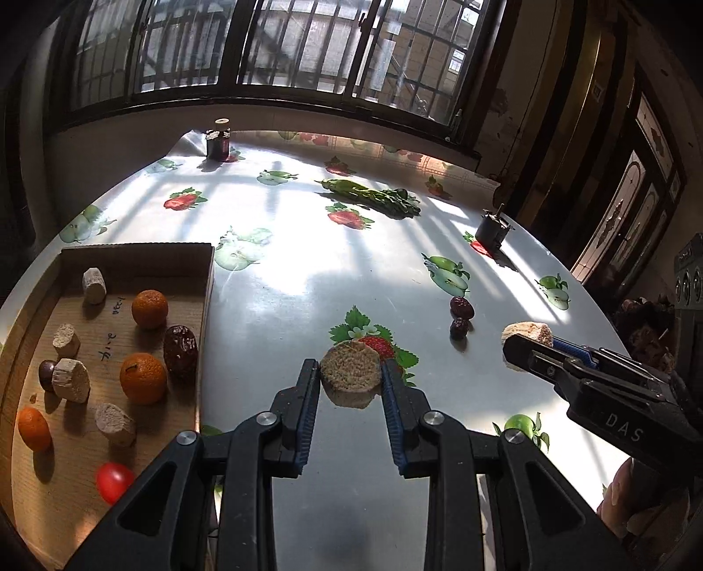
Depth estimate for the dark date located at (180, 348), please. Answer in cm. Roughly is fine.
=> 16
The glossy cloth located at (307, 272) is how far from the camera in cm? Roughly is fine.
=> 29
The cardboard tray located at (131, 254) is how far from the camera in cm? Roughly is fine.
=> 20
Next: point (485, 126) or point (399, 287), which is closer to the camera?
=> point (399, 287)
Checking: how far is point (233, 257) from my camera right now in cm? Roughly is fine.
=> 28
